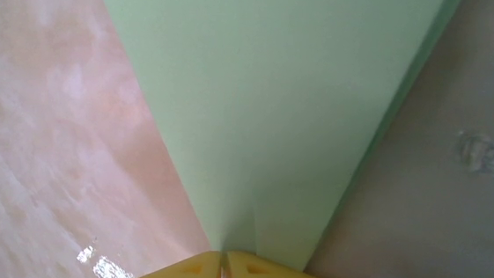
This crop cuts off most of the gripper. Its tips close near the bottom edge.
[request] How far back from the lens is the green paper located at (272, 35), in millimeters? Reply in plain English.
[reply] That's 69 mm.
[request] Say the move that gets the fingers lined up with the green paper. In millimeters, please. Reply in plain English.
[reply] That's 9 mm to the right and 61 mm up.
